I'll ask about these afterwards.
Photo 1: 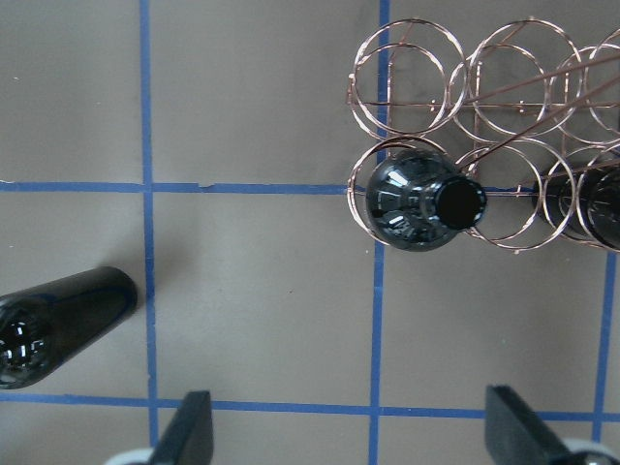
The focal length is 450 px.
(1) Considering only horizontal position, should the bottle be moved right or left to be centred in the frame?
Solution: Right.
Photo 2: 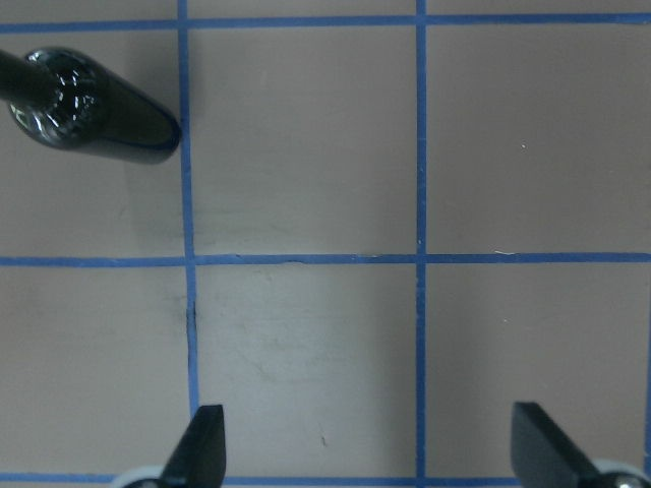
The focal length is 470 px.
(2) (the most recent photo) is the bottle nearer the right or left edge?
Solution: Left.
